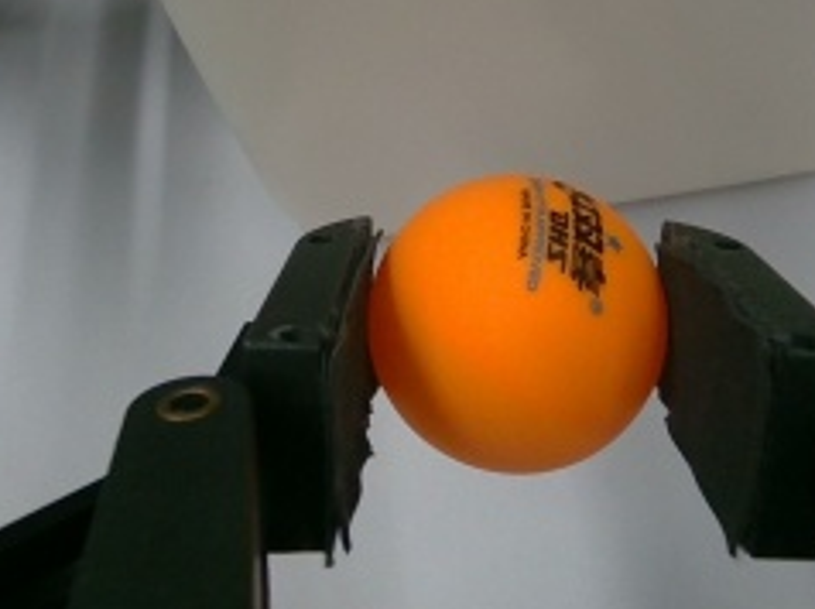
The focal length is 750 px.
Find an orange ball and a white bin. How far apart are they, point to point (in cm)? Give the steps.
Orange ball: at (518, 316), depth ≈ 7.1 cm
White bin: at (652, 5), depth ≈ 16.7 cm
Difference in the image plane ≈ 7.0 cm
Depth difference = 16.7 - 7.1 = 9.6 cm
Total distance = sqrt(difference in the image plane^2 + depth difference^2) = sqrt(7.0^2 + 9.6^2) = 11.9 cm
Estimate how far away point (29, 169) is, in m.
0.29
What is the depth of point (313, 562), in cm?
22.4
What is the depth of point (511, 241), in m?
0.07
